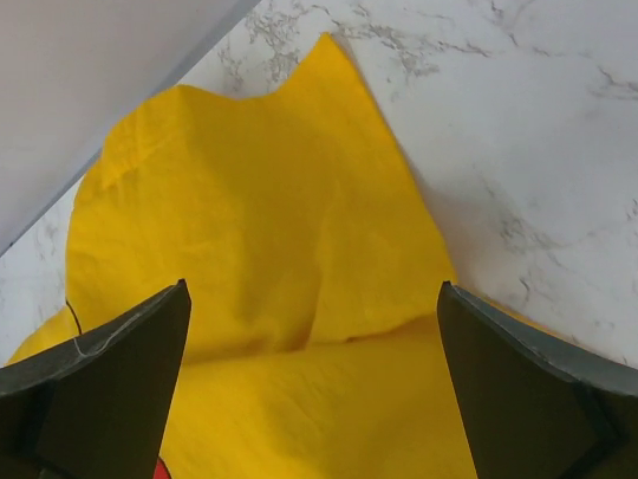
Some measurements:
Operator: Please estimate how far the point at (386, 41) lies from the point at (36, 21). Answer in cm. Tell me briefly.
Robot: I'd say 25.7 centimeters.
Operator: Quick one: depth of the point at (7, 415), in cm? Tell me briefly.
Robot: 6.4 centimeters or so.
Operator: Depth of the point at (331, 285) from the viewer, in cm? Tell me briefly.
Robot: Somewhere near 26.5 centimeters.
